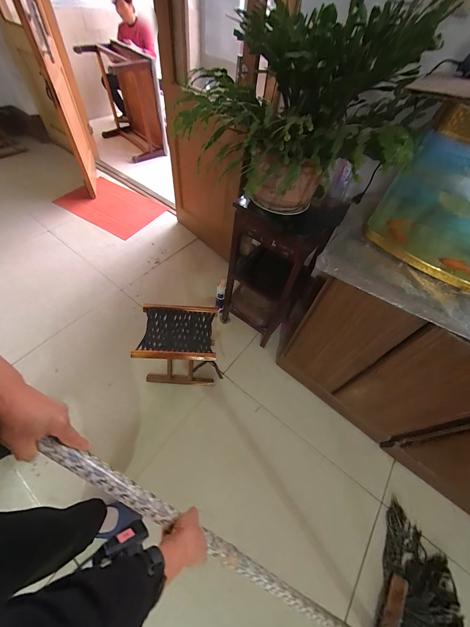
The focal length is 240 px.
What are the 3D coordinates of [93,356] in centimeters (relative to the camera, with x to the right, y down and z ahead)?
(-72.8, 21.1, 124.5)

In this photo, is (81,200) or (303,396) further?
(81,200)

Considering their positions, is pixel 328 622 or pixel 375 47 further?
pixel 328 622

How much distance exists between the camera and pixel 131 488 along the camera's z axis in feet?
1.395

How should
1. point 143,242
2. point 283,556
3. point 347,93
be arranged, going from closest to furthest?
1. point 347,93
2. point 283,556
3. point 143,242

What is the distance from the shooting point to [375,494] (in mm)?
1061

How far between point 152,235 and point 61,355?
986 millimetres

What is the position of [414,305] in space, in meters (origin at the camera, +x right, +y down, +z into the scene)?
(0.428, -0.023, 0.594)

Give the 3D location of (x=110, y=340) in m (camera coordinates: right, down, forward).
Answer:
(-0.666, 0.138, 1.300)

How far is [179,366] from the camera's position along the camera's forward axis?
3.985ft

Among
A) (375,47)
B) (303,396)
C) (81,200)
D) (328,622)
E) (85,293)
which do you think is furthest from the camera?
(81,200)

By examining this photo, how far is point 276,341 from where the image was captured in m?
1.351

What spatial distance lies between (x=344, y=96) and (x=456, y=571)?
5.248 feet

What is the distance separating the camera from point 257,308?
133.6 centimetres

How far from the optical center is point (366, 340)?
2.675 ft

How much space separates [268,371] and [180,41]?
5.462 feet

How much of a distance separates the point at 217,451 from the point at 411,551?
792mm

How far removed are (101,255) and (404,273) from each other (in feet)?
5.652

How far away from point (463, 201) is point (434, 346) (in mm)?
397

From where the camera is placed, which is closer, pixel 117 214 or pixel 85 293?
pixel 85 293

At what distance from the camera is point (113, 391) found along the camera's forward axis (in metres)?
1.170

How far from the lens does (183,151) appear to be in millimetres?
1349

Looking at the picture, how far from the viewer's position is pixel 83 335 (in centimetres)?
130.6
